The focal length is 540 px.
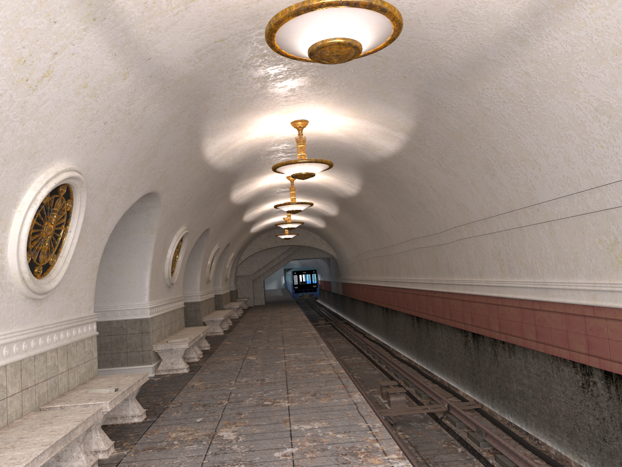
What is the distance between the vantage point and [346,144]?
10.1 meters

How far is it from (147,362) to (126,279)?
144 centimetres

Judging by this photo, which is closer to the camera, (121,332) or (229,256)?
(121,332)

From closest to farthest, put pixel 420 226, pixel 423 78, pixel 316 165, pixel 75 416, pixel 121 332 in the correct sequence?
pixel 75 416 < pixel 423 78 < pixel 316 165 < pixel 121 332 < pixel 420 226

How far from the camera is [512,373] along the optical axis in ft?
27.1

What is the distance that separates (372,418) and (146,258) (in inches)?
201

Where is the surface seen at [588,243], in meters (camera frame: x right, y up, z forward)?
(2.97, -0.11, 5.78)

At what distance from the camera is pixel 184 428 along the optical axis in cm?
563

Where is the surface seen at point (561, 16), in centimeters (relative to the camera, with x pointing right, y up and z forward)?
(196, 170, 422)

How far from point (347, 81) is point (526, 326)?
4.14 m

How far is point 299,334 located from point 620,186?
32.5ft

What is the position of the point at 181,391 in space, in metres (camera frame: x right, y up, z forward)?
(-1.82, -2.22, 7.56)

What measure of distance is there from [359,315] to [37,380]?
19.7 metres

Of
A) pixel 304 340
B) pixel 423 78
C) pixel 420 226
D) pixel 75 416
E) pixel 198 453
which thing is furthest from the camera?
pixel 304 340

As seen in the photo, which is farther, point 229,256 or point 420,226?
point 229,256

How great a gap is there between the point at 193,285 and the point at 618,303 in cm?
1161

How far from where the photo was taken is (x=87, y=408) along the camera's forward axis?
462 cm

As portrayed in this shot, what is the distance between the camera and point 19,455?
3401 millimetres

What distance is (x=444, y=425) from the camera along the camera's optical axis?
8817 millimetres

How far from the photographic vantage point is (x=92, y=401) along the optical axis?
4883 millimetres

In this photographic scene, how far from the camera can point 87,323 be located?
6.10m

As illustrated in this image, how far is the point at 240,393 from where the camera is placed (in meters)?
7.21

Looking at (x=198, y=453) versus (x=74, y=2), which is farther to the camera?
(x=198, y=453)
